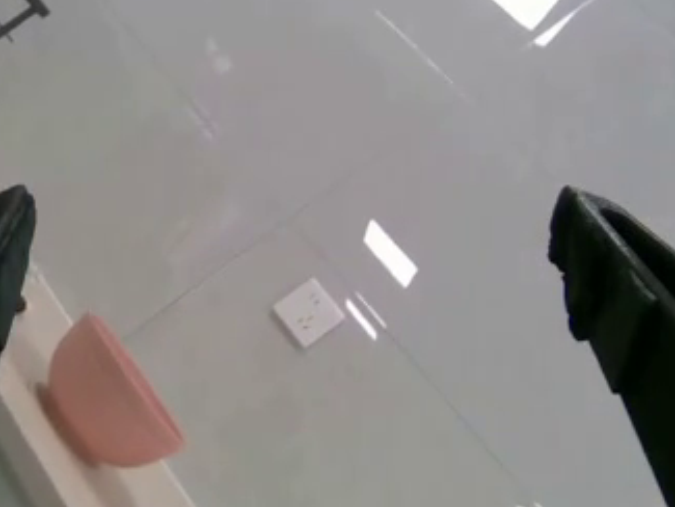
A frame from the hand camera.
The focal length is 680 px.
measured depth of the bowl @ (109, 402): 0.524 metres.
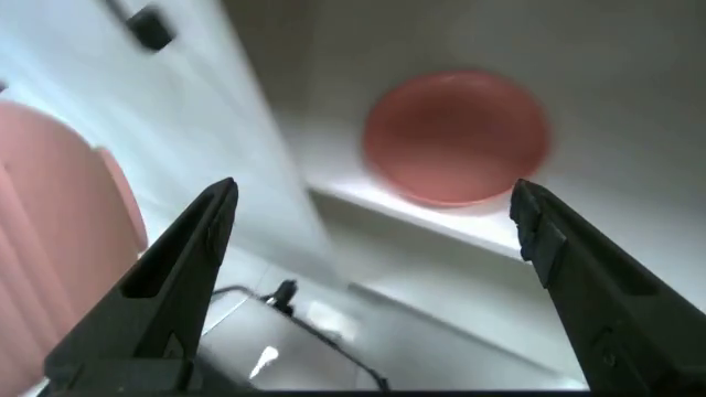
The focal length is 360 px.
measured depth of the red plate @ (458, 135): 0.353 metres.
